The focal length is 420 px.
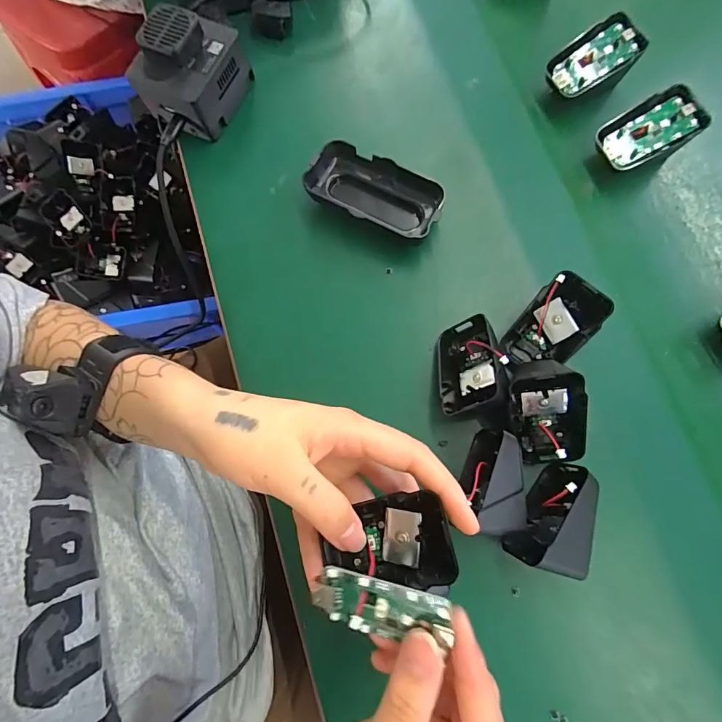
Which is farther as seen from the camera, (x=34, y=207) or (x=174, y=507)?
(x=34, y=207)

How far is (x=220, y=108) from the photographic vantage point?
373 millimetres

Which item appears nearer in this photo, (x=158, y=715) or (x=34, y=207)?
(x=158, y=715)

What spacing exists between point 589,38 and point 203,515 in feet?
1.669

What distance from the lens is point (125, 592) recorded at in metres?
0.272

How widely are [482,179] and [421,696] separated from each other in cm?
36.0

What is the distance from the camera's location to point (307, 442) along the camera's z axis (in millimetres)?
208

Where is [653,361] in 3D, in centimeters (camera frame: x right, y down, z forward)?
(22.9, 0.1, 32.8)

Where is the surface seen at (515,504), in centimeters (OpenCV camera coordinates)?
(9.7, 9.0, 25.8)

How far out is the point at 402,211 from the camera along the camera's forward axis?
355 mm

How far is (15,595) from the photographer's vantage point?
0.589 ft

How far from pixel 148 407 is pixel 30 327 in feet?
0.433

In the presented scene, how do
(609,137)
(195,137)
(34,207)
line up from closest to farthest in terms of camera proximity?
(609,137) < (195,137) < (34,207)

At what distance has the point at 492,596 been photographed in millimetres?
275

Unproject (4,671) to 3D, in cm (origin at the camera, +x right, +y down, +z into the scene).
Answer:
(-14.9, 13.1, 16.9)

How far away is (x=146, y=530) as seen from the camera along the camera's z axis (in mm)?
309

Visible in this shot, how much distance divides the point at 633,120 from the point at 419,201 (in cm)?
18.0

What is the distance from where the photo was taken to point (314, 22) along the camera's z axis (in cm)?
41.1

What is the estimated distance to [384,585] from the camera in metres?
0.178

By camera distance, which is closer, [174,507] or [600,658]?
[600,658]

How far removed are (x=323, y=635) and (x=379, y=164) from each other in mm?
453

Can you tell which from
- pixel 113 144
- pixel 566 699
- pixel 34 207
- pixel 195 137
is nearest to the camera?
pixel 566 699

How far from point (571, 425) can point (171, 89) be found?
400 mm
